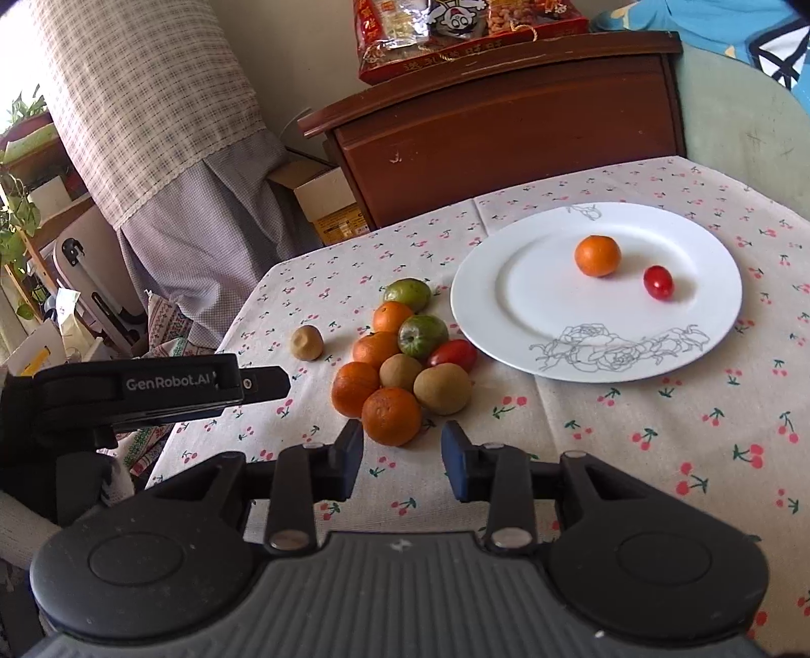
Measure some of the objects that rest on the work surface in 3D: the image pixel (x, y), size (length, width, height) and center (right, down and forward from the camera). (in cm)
1. brown kiwi: [445, 388], [2.8, 1.8, 2.3], [2.1, 3.4, 19.5] cm

